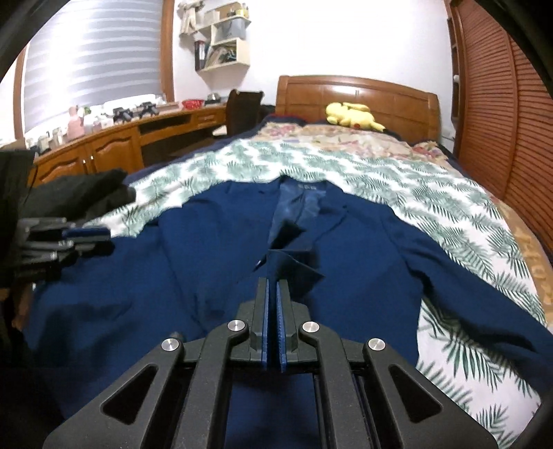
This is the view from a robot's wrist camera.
Let me check the distance from the spot at pixel <337, 81> to the spot at pixel <287, 105>. [meters] Use a full sentence.
=> The actual distance between the spot at pixel <337, 81> and the spot at pixel <287, 105> is close to 0.52 m.
whether the spot at pixel <419, 146> is farther from the viewer than the spot at pixel <223, 219>
Write 1 for yes and 0 for no.
=> 1
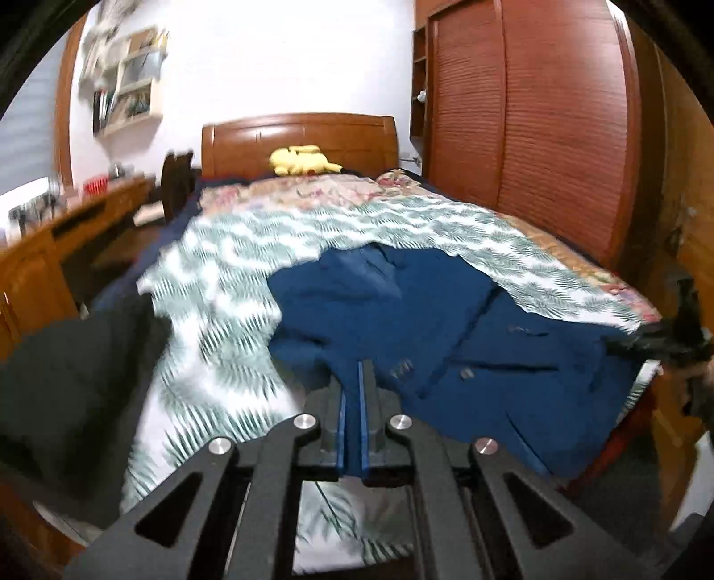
Let me check the distance from the spot at pixel <471, 167> to the spot at pixel <419, 387>. [meters] Use a full sentence.
=> The actual distance between the spot at pixel <471, 167> and the spot at pixel <419, 387> is close to 1.42 m.
whether the spot at pixel <203, 108> is farther from the viewer than the spot at pixel <419, 387>
Write 1 for yes and 0 for no.
=> 1
